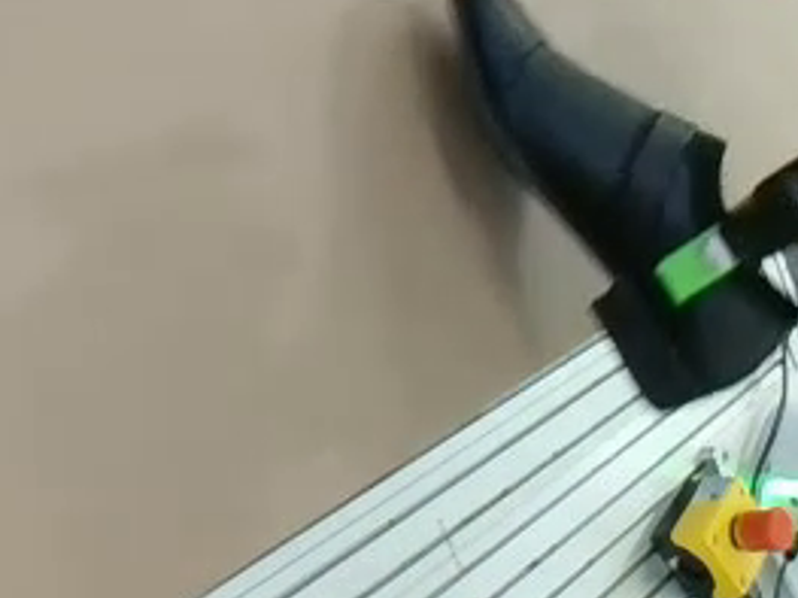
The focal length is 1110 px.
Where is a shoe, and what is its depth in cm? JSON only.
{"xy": [623, 171], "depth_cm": 54.2}
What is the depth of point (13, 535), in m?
0.424
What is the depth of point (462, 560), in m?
0.772
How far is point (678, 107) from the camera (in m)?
0.757
